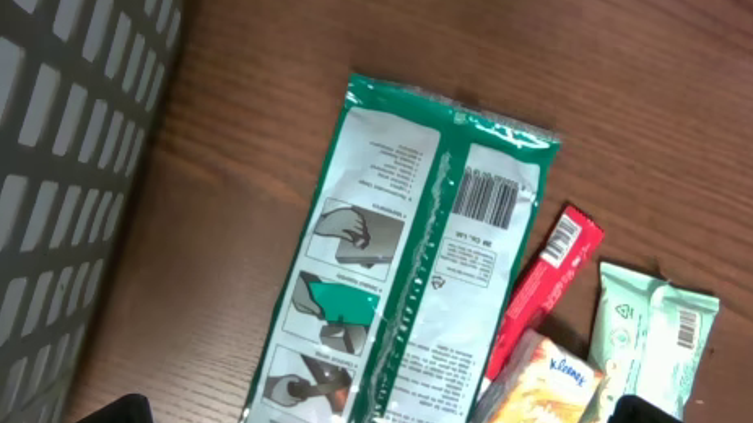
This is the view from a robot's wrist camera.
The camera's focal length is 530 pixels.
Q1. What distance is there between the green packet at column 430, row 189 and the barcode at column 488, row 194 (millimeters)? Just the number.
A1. 37

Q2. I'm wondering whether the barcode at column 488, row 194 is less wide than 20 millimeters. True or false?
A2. false

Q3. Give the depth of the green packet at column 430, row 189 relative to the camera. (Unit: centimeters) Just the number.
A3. 32.6

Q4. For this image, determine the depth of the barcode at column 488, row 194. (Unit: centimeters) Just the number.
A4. 32.8

